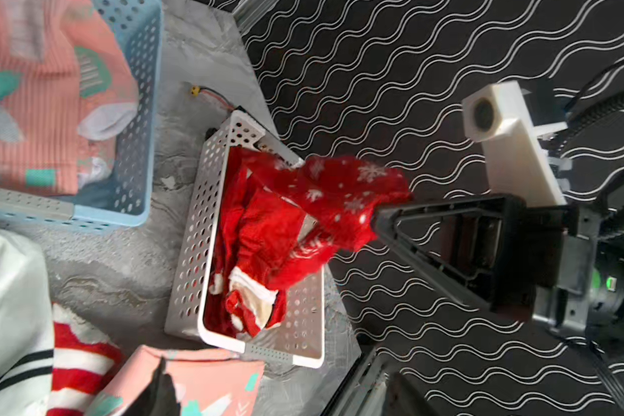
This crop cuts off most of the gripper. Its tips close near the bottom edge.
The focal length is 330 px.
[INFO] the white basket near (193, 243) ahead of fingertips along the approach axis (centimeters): 28.3
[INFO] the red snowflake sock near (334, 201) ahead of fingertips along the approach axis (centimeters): 15.1
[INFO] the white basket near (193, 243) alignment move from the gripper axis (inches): left 4.3; down 5.3
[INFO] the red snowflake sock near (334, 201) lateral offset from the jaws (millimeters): right 37
